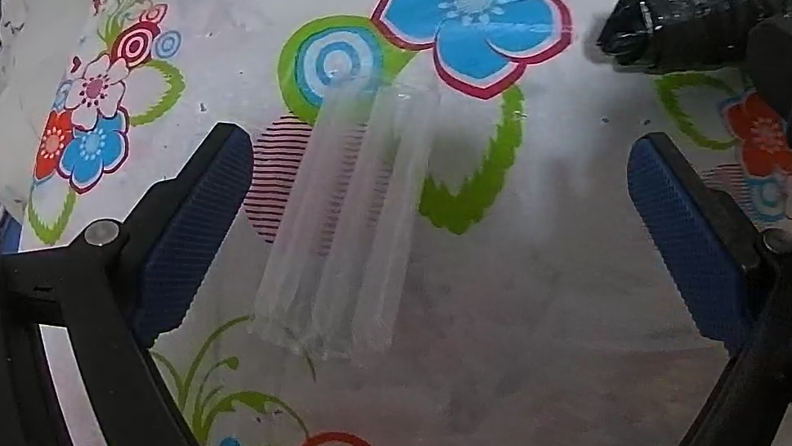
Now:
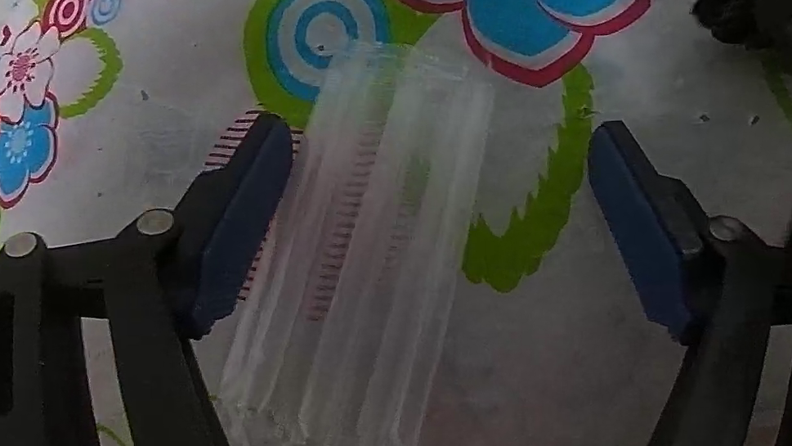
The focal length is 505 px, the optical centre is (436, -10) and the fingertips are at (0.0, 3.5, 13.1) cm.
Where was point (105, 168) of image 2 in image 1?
[170, 160]
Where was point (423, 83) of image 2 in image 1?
[396, 99]
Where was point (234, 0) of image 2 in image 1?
[269, 41]
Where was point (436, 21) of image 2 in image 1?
[414, 56]
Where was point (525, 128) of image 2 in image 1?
[474, 126]
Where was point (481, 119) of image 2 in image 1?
[439, 121]
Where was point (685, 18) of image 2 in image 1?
[595, 50]
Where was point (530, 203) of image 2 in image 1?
[476, 174]
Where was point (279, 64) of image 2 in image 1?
[304, 85]
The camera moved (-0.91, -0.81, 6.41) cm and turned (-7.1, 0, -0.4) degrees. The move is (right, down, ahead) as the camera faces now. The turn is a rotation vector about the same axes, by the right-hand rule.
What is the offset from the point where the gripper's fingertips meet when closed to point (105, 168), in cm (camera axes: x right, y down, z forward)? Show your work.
Match in image 1: (170, 160)
Lens distortion: too large to triangulate
Depth ≈ 12.3 cm
Right of the camera ≈ -10.1 cm
Down from the camera ≈ 5.4 cm
Offset = (right, down, depth) - fingertips = (-10.1, 5.4, 12.3) - (0.0, 3.5, 13.1) = (-10.1, 1.9, -0.8) cm
Would the fingertips close on that exact spot? no
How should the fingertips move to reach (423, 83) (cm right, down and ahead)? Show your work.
Match in image 1: (396, 99)
Lens distortion: small
Without the rotation = (396, 99) rotated by (7.1, 0, 0.4) degrees = (396, 35)
Parallax in y = 35 - 83 = -48 px
Pixels from centre = 35 - (-10) = 45 px
Depth = (focal length × move down - pixels from centre × move ahead) / parallax = (505 × (-0.81) - 45 × 6.41) / (-48) = (-409.05 - 288.45) / (-48) = -697.5 / (-48) = 14.5 cm
Right of the camera = (x - centre x) × depth / focal length = (423 - 436) × 14.5 / 505 = -0.4 cm
Down from the camera = (y - centre y) × depth / focal length = (83 - (-10)) × 14.5 / 505 = 2.7 cm
Offset = (right, down, depth) - fingertips = (-0.4, 2.7, 14.5) - (0.0, 3.5, 13.1) = (-0.4, -0.8, 1.4) cm
Would the fingertips close on that exact spot? no
